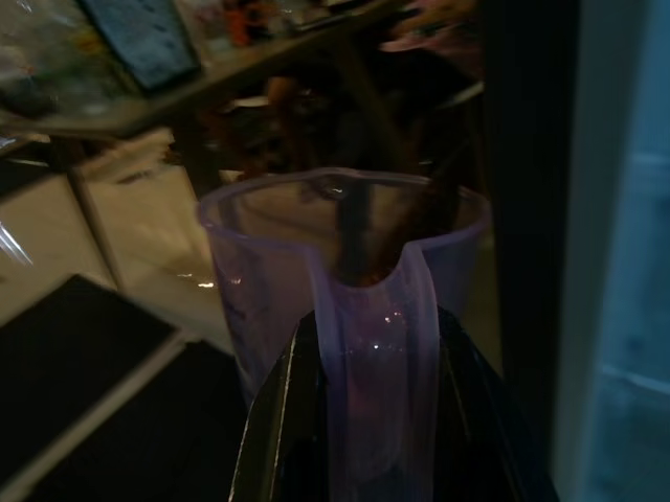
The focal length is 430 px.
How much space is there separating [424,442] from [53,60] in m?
0.778

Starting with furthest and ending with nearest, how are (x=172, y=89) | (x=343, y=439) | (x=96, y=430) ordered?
1. (x=96, y=430)
2. (x=172, y=89)
3. (x=343, y=439)

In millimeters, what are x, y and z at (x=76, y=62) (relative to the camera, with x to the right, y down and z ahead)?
(-385, -274, 629)

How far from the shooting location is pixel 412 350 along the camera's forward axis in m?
0.084

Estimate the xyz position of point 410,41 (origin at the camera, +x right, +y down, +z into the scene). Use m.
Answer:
(0.175, -0.476, 0.982)

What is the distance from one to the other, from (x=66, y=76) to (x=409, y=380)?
75.7 cm

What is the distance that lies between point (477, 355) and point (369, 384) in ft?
0.072

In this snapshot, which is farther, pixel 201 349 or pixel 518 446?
pixel 201 349

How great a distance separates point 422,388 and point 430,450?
0.045ft

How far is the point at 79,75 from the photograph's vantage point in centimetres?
63.7

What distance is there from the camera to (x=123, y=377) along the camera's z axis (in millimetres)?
1024

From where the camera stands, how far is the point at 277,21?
0.745 metres

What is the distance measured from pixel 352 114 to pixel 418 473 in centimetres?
86.4

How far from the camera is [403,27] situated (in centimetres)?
101.8

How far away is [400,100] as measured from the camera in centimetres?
93.0

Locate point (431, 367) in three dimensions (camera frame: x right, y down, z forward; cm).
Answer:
(1.9, 2.4, 8.2)

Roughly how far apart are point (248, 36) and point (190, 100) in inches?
10.80

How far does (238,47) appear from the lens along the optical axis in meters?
0.777

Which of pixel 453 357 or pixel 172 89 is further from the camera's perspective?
pixel 172 89

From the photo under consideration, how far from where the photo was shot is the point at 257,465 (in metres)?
0.064

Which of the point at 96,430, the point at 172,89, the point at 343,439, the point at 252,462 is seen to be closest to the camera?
the point at 252,462

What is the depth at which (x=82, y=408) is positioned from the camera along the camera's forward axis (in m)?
0.976

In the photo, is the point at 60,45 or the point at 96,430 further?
the point at 96,430
